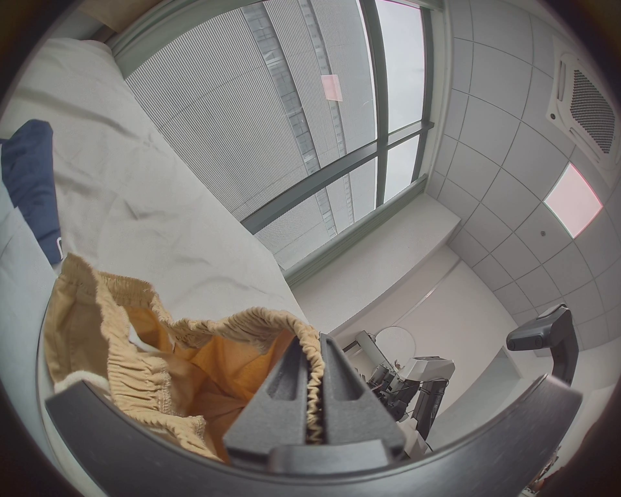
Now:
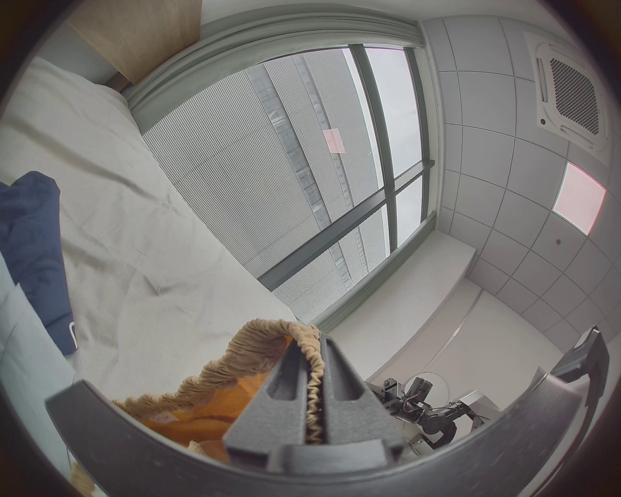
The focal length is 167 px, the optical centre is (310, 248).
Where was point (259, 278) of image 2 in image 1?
[242, 221]
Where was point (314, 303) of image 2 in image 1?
[296, 249]
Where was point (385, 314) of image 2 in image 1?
[363, 266]
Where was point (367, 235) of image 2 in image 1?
[357, 188]
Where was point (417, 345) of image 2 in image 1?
[390, 300]
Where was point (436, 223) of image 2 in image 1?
[426, 186]
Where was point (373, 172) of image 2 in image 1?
[369, 123]
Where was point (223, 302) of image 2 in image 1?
[201, 233]
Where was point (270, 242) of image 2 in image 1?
[254, 184]
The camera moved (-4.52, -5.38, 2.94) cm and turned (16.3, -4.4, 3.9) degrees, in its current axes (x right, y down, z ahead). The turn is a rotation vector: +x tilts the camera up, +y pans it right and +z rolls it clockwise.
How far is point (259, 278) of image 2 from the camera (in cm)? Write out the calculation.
Match in image 1: (242, 221)
Lens distortion: small
Corrected for the turn = (242, 221) rotated by (-16.3, 4.4, -3.9) degrees = (257, 273)
Parallax in y = 273 - 278 = -5 px, too small to triangulate
Depth by eye ≈ 142.3 cm
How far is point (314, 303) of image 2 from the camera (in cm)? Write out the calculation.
Match in image 1: (296, 249)
Lens distortion: small
Corrected for the turn = (296, 249) rotated by (-16.3, 4.4, -3.9) degrees = (310, 298)
Parallax in y = 298 - 303 = -5 px, too small to triangulate
Depth by eye ≈ 181.0 cm
